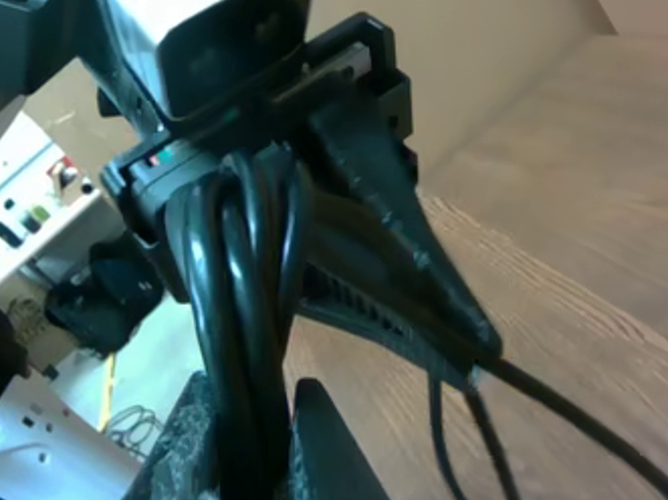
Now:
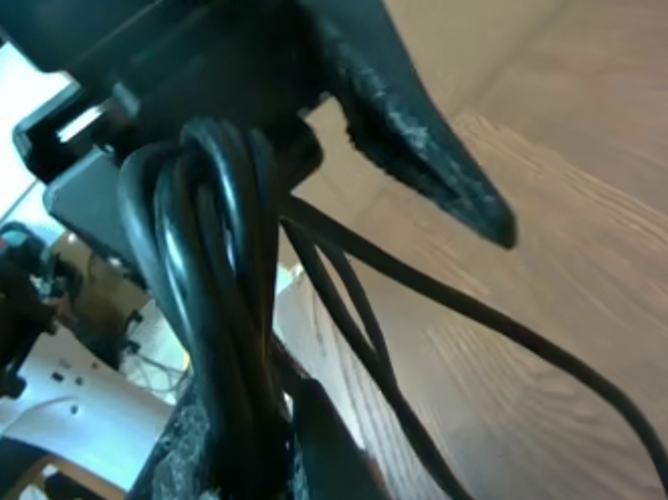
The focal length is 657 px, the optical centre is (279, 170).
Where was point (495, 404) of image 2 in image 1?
[444, 478]
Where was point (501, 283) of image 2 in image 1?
hidden
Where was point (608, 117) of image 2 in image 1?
[556, 208]
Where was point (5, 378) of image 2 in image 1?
out of view
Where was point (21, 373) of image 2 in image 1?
out of view
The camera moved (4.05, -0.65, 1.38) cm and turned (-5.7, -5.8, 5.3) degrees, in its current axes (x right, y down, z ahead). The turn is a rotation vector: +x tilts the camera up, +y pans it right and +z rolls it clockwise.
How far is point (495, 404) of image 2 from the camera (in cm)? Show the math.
In image 1: (444, 478)
Lens distortion: small
Without the rotation = (444, 478) rotated by (5.7, 5.8, -5.3) degrees = (534, 391)
Parallax in x = 534 − 495 = 39 px
Pixels from centre = 534 − 279 = 255 px
Depth = (focal length × move right − pixels from centre × move ahead) ÷ parallax = (657 × 4.05 − 255 × 1.38) ÷ 39 = (2660.85 − 351.9) ÷ 39 = 2308.95 ÷ 39 = 59.2 cm
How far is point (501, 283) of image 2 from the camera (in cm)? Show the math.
In image 1: hidden, so can't triangulate
Depth ≈ 68.2 cm
